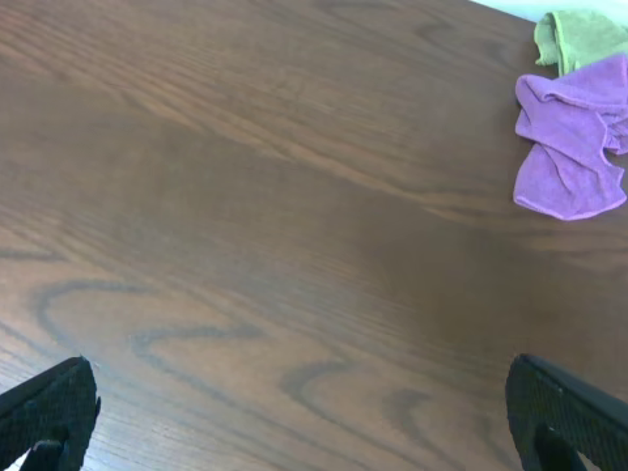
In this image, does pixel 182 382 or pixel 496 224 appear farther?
pixel 496 224

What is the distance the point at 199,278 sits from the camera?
0.392 m

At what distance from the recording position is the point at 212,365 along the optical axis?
1.196 ft

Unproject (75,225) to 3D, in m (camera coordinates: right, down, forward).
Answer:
(-0.229, -0.009, 0.394)

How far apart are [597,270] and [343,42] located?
1.277 ft

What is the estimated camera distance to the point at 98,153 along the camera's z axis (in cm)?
42.6

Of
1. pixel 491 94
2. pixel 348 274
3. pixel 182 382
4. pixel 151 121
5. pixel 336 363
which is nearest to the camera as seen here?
pixel 182 382

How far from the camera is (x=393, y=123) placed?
0.494 meters

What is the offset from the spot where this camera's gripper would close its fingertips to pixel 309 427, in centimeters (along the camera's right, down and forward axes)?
(0.0, 12.7, 26.3)

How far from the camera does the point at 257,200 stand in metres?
0.431

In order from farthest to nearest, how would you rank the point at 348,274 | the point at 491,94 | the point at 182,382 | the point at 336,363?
1. the point at 491,94
2. the point at 348,274
3. the point at 336,363
4. the point at 182,382

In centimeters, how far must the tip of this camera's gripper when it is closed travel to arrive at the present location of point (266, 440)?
29.0

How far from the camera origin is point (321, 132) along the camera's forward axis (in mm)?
475

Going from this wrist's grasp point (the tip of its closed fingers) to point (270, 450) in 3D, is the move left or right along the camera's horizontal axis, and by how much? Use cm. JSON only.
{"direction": "left", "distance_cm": 3.2}

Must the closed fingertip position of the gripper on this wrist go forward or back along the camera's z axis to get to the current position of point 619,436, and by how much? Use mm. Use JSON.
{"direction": "back", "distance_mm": 29}

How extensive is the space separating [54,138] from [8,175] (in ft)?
0.191

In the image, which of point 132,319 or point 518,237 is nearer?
point 132,319

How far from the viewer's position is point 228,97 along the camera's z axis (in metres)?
0.476

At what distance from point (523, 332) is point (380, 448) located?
18.0 cm

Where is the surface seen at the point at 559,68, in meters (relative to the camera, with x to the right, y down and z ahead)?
(0.312, -0.213, 0.550)

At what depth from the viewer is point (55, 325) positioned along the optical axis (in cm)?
35.8

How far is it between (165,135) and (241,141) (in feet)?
0.265

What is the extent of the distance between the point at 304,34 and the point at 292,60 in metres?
0.048

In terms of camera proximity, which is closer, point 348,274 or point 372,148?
point 348,274

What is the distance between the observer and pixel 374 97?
1.658 feet

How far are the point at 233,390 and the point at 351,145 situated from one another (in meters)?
0.281

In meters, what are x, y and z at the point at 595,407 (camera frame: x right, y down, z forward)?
(0.046, 0.028, 0.071)
